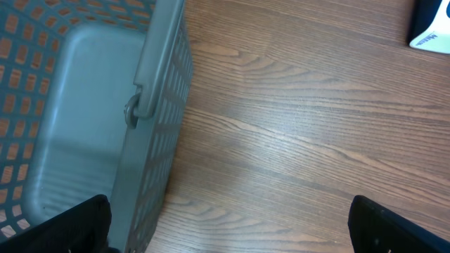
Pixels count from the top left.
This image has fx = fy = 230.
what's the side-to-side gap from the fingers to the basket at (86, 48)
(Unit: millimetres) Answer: Roughly 257 mm left.
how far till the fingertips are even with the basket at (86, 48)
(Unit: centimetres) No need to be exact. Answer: Something like 37 cm.
